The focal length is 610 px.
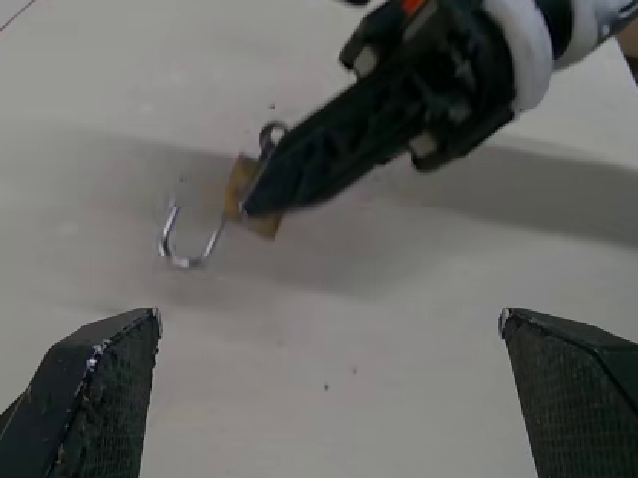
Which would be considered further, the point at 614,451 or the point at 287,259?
the point at 287,259

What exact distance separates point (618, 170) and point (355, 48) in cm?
16.5

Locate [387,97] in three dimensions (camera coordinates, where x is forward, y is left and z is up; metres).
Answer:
(0.198, -0.021, 0.045)

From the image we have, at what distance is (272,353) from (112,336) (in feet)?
0.373

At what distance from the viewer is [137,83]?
0.285 metres

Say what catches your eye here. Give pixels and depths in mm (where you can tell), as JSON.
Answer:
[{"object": "thin wire ring", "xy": [270, 138]}, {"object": "silvery shackle", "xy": [184, 236], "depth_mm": 216}]

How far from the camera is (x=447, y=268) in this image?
0.229 metres

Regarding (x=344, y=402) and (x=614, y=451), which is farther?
(x=344, y=402)

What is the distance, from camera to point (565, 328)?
0.288 feet

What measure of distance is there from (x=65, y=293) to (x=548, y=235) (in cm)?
19.2

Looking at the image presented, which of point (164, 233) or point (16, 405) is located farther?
point (164, 233)

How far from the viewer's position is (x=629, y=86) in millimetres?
373

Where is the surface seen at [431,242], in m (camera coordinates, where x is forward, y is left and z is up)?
(0.237, -0.043, -0.002)

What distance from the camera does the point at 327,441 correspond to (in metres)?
0.173

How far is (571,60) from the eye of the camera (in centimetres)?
22.5

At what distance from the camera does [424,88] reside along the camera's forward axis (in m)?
0.197

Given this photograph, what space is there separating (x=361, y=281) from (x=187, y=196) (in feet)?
0.243

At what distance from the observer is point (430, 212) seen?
24.9 centimetres
